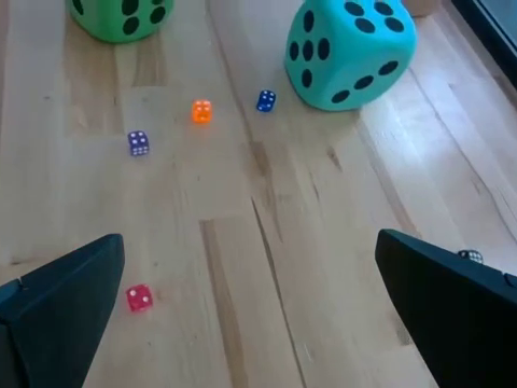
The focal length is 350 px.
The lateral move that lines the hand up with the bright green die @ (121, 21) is 9.8 centimeters left.
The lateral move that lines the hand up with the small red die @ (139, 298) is 6.3 centimeters left.
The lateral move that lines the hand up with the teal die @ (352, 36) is 8.5 centimeters right.
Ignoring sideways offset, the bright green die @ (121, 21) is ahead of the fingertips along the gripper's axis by 22.6 centimeters.
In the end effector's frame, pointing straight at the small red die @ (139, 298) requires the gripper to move down.
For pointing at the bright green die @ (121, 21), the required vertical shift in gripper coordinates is up.
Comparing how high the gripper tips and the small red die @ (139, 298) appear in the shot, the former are higher.
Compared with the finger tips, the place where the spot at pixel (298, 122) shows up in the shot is higher.
